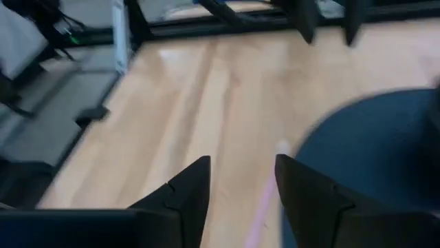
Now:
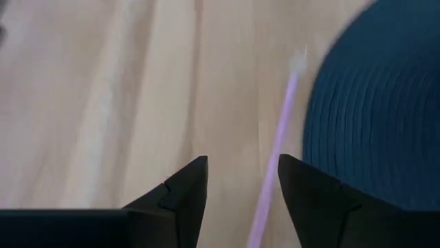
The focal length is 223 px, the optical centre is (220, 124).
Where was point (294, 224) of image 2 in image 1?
on the gripper
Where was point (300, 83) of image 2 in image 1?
hidden
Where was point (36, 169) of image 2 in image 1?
[119, 195]
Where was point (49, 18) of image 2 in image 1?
[136, 106]
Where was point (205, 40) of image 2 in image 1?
[228, 128]
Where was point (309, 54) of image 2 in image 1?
[289, 141]
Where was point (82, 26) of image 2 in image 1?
[155, 112]
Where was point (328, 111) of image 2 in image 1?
hidden
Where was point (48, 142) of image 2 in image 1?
[128, 180]
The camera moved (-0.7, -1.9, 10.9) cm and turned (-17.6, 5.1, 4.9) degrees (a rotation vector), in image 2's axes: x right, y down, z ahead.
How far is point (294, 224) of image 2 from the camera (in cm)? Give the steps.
Match in image 1: it moves with the camera, so can't triangulate
Estimated depth: about 8.9 cm
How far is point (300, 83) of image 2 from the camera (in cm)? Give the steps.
Match in image 1: hidden, so can't triangulate
Estimated depth: about 15.6 cm
